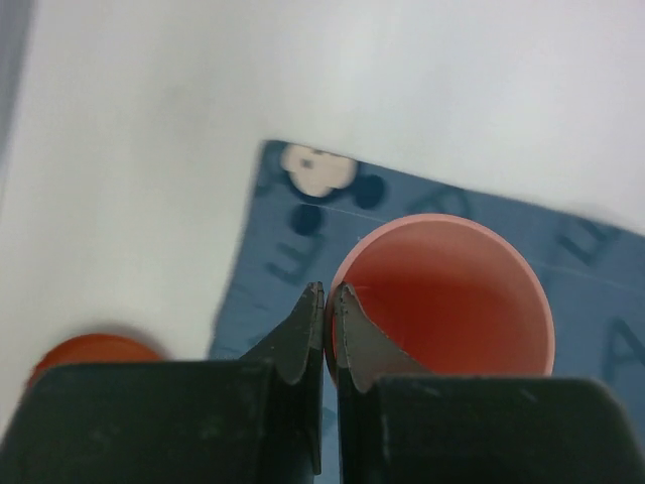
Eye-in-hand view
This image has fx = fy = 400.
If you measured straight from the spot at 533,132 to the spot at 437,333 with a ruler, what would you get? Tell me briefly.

The distance separating the spot at 533,132 and the spot at 437,333 is roughly 267 mm.

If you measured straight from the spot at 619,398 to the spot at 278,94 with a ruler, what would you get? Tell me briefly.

The distance separating the spot at 619,398 and the spot at 278,94 is roughly 432 mm.

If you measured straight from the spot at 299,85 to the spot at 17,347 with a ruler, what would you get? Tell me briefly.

The distance separating the spot at 299,85 and the spot at 17,347 is roughly 402 mm.

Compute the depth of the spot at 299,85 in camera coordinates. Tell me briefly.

The distance from the camera to the spot at 299,85 is 379 mm.

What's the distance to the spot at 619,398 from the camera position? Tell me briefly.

The range from the camera to the spot at 619,398 is 364 mm.

